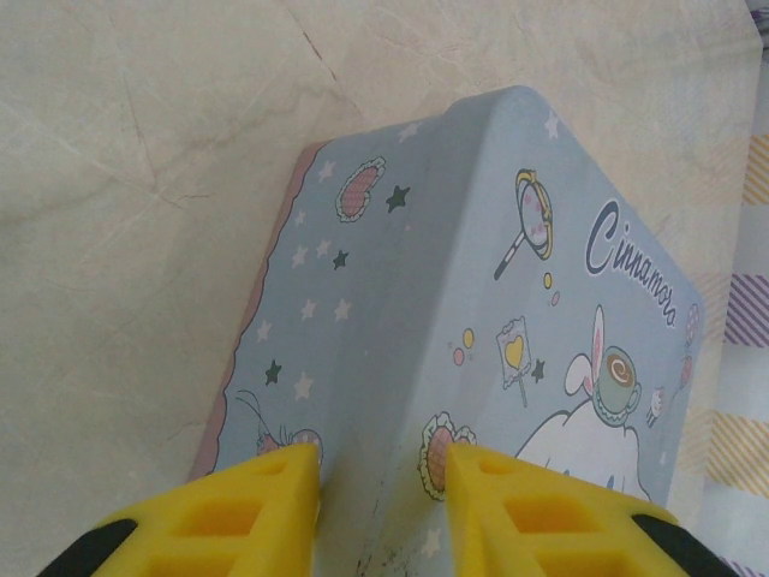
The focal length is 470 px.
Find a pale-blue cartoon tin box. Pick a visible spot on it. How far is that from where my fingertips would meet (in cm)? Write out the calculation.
Where the fingertips would meet: at (381, 468), depth ≈ 9.3 cm
Pale-blue cartoon tin box: at (463, 287), depth ≈ 9.0 cm
Ahead = object depth − fingertip depth = 9.0 − 9.3 = -0.3 cm
Right of the fingertips ≈ 1.6 cm
Down from the fingertips ≈ -3.6 cm
Total distance = √(ahead² + right² + down²) = √((-0.3)² + 1.6² + (-3.6)²) = 4.0 cm
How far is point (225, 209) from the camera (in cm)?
13.5
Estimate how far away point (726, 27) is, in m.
0.439
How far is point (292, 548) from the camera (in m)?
0.068
